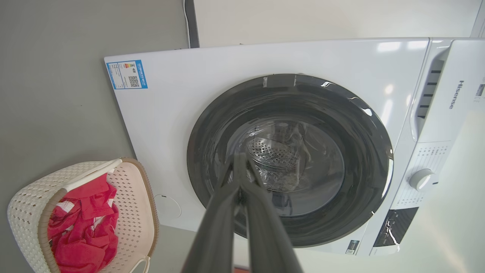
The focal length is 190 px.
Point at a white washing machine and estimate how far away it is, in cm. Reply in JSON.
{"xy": [342, 110], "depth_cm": 38.8}
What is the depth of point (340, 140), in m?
0.42
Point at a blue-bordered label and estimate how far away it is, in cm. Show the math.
Pixel: (125, 71)
Edges: (125, 61), (128, 88)
Apparent size = √((128 − 125)² + (88 − 61)²) = 27 px
Actual size ≈ 6.6 cm
Distance from the camera = focal length × actual size ÷ apparent size = 190 × 6.6 ÷ 27 = 46.4 cm
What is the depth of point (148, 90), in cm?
46.3
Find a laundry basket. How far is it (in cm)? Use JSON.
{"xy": [129, 168], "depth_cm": 44.0}
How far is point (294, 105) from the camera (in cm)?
40.7
